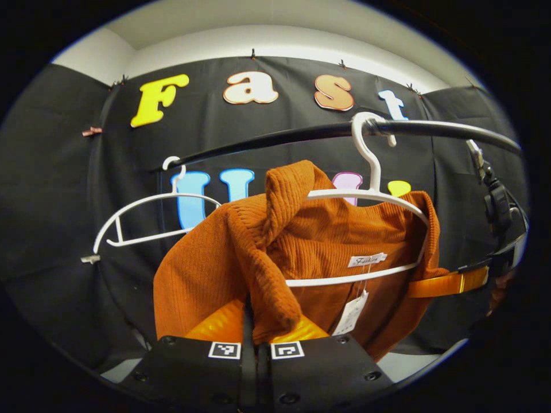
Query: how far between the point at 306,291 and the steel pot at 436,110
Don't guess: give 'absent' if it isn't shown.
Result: absent
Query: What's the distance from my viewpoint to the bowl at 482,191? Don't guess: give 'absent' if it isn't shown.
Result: absent
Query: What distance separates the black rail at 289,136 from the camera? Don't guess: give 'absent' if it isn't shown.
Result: 20.5 centimeters
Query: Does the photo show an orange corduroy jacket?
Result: yep
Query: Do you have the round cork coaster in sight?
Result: nope
